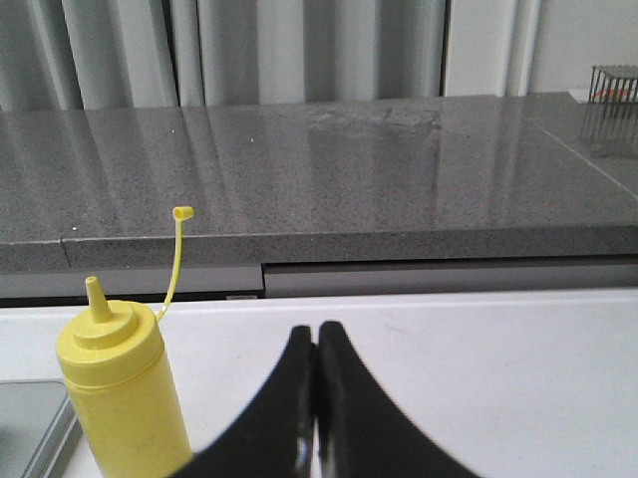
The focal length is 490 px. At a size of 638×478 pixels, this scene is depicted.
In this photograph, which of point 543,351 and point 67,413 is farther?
point 543,351

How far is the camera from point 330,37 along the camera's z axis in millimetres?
1081

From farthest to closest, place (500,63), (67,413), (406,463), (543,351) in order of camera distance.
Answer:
(500,63) → (543,351) → (67,413) → (406,463)

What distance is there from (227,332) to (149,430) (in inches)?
9.26

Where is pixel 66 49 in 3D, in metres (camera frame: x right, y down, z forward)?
(-0.545, -0.389, 1.081)

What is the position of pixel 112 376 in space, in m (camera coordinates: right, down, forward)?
(-0.121, 0.089, 0.295)

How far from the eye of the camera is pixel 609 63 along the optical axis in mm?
1044

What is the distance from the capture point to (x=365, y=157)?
0.767 meters

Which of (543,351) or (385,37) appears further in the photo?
(385,37)

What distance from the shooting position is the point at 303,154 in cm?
78.8

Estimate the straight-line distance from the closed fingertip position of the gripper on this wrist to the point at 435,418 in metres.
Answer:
0.368

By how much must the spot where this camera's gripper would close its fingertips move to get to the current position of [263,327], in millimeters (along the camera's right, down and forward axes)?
(-63, 82, 445)

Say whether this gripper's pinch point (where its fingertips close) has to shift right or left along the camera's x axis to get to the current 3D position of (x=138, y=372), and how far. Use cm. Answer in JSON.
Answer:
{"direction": "left", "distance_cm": 11.2}

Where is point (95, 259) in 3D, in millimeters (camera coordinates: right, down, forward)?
(-258, 37, 576)

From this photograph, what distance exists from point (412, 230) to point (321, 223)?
0.105 m

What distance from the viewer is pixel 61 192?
2.271 ft

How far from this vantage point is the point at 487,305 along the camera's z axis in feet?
1.893

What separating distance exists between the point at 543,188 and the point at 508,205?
7.2 cm

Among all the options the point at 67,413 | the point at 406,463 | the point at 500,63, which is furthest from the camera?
the point at 500,63

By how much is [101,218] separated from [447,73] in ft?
2.589

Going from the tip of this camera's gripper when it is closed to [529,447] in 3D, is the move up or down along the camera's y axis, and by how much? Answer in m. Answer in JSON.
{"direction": "down", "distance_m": 0.151}

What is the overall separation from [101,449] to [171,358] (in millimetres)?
203

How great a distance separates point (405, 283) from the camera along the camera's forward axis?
607 millimetres

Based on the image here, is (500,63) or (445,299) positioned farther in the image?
(500,63)

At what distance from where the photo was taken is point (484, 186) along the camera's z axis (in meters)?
0.647

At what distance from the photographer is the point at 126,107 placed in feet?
3.750

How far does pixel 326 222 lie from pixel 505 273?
0.227 m
